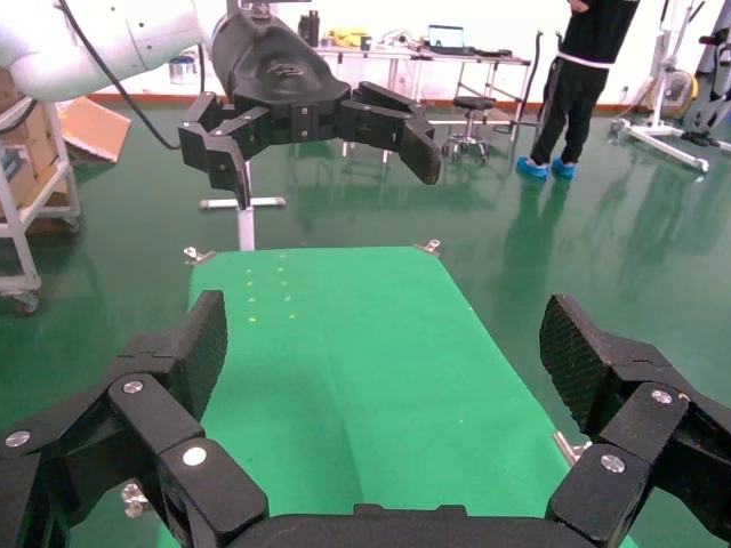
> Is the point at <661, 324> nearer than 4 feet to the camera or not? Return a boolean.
false
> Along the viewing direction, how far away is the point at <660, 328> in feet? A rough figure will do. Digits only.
8
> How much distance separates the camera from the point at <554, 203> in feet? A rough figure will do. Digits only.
12
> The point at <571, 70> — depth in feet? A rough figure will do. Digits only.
11
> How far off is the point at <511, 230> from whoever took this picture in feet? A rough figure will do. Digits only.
10
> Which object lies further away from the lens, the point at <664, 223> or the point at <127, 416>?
point at <664, 223>
